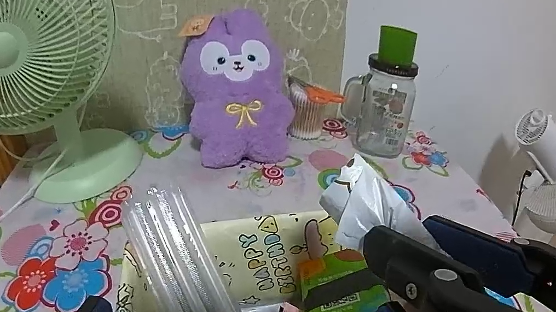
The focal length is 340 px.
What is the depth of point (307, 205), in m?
0.38
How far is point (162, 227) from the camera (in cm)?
18.4
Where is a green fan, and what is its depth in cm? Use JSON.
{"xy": [19, 22], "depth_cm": 21.7}
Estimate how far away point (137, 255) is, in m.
0.18
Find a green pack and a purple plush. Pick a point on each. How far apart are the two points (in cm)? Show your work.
Green pack: pixel (341, 293), depth ≈ 19.0 cm
Purple plush: pixel (232, 66), depth ≈ 39.8 cm
Difference across the image ≈ 23.8 cm
Depth difference = 39.8 - 19.0 = 20.8 cm
Straight-line distance = √(difference across the image² + depth difference²) = √(23.8² + 20.8²) = 31.6 cm
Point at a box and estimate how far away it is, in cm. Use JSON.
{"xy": [259, 252], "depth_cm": 22.0}
